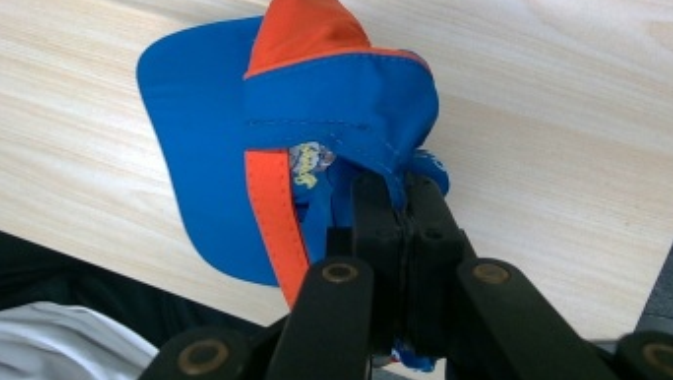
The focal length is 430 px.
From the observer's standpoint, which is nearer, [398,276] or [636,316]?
[398,276]

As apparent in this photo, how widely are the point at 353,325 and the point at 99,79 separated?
307 millimetres

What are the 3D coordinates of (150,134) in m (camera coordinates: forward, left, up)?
(0.298, 0.128, 0.038)

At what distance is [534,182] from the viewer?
25.0cm

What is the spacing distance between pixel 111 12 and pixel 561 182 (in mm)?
310

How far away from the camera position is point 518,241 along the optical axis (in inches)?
10.16

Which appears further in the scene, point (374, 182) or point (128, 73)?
point (128, 73)

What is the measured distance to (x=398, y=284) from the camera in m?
0.086

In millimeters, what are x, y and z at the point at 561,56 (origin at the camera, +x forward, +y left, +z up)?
(236, -129, 76)

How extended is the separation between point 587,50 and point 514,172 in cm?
7.9

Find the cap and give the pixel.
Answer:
(329,109)

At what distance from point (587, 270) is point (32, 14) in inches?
16.03

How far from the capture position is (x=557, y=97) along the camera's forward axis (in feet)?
0.787

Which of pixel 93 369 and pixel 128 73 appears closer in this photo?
pixel 128 73

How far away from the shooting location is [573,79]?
0.237 meters

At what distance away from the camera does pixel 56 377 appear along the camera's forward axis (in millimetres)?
386

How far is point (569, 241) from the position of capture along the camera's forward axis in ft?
0.827

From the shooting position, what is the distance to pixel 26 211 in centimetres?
33.6
